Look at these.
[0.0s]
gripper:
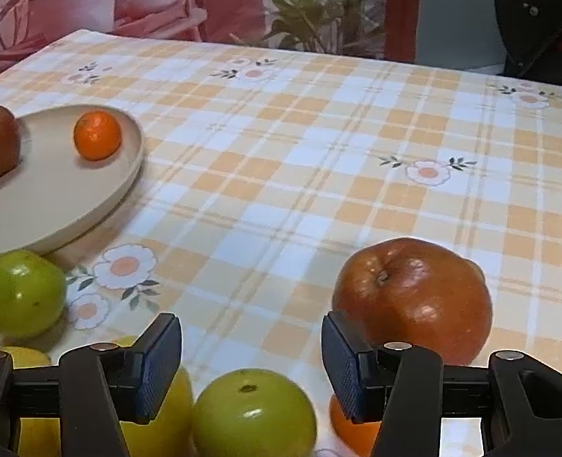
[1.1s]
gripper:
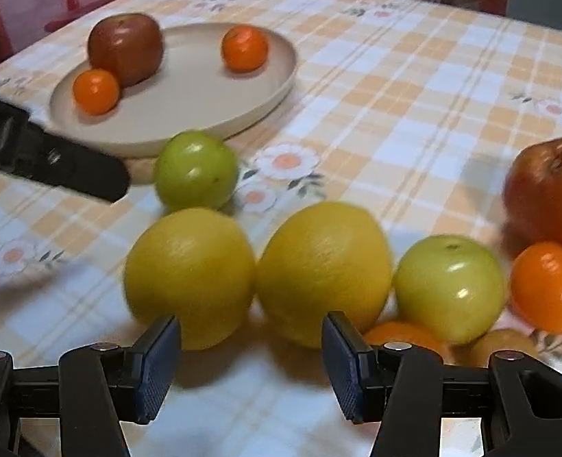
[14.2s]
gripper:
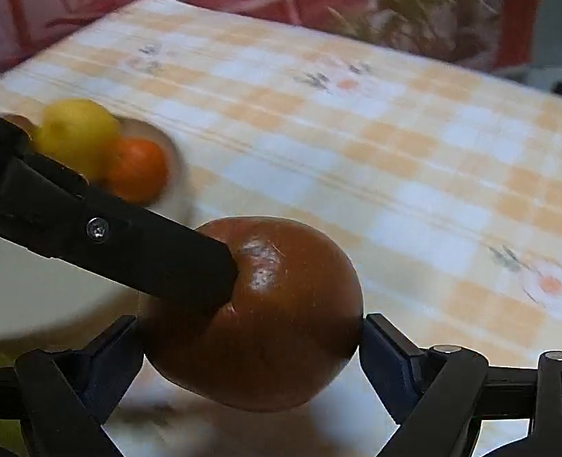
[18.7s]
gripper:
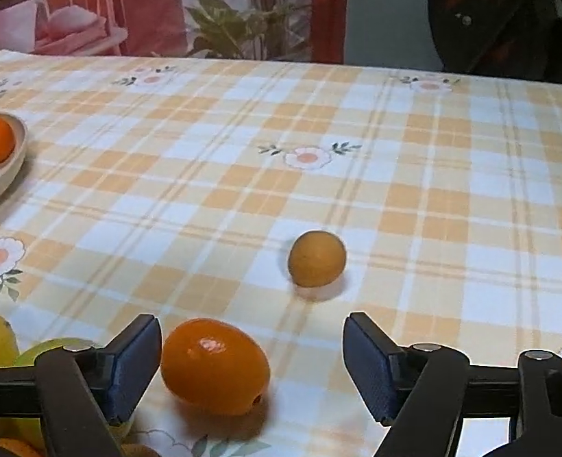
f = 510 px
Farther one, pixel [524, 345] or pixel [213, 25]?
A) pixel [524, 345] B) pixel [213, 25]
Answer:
B) pixel [213, 25]
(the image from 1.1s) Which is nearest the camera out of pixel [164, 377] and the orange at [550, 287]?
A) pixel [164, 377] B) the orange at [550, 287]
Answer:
A) pixel [164, 377]
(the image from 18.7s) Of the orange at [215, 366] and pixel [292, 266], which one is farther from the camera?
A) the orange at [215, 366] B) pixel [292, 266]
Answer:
B) pixel [292, 266]
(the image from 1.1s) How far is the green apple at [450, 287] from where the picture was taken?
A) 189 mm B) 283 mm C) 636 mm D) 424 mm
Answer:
A) 189 mm
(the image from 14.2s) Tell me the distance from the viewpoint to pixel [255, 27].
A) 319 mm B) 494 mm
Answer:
B) 494 mm
